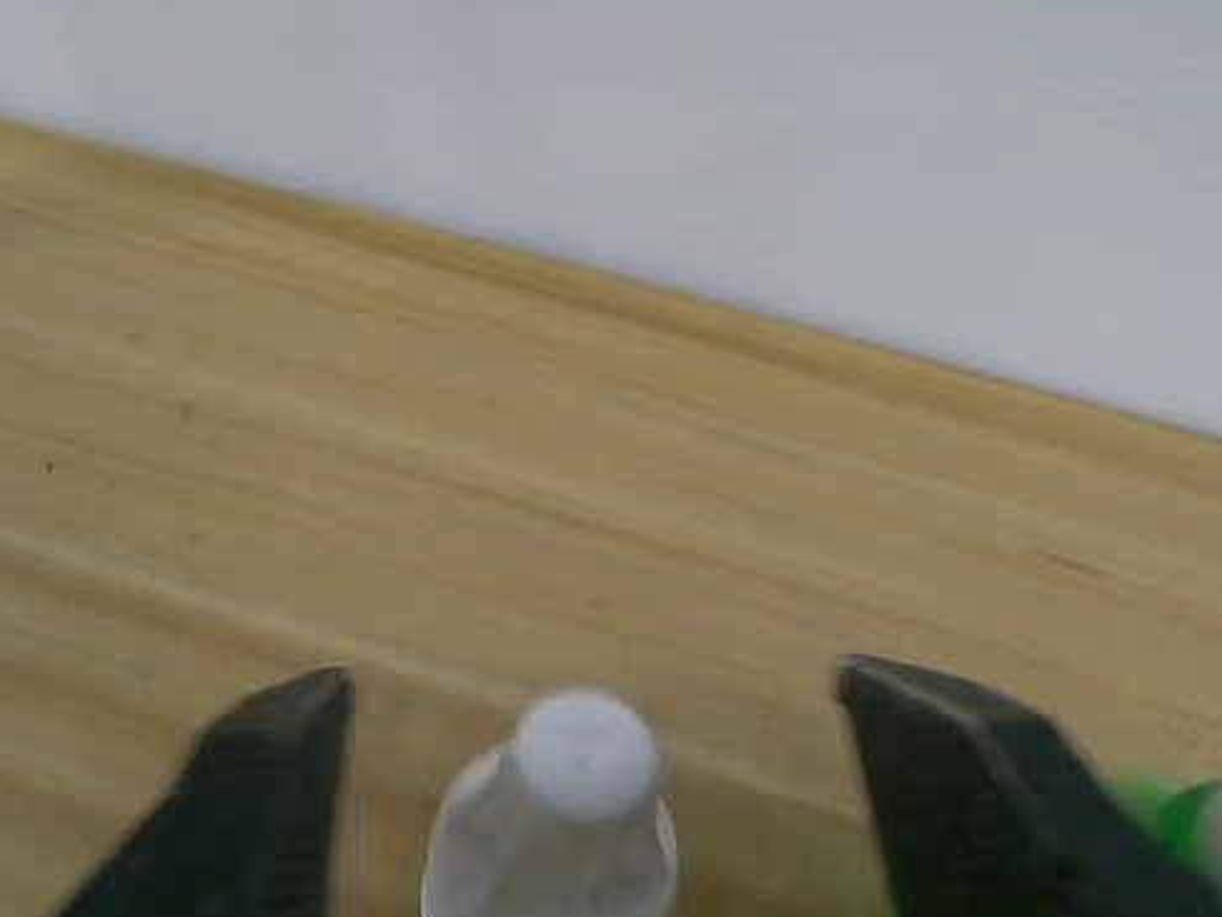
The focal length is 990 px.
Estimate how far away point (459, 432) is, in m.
0.178
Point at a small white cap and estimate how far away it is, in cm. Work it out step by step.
Position in the image: (587, 755)
Opposite edges: (554, 694), (616, 817)
Size in pixels = sqrt((616 - 554)^2 + (817 - 694)^2) = 138 px
Actual size: about 1.3 cm
Distance from the camera = focal length * actual size / size in pixels = 990 * 1.3 / 138 = 9.3 cm
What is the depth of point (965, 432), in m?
0.198
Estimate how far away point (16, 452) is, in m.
0.157
